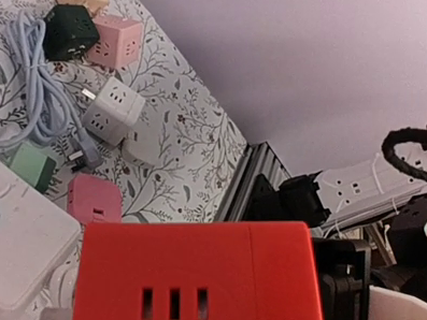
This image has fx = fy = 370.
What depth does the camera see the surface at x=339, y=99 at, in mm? 734 millimetres
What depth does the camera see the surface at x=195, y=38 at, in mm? 753 millimetres
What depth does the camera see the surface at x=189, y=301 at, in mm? 80 millimetres
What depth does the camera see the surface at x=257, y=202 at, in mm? 666 millimetres
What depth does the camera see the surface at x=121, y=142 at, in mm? 484 millimetres
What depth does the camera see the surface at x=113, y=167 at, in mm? 455 millimetres
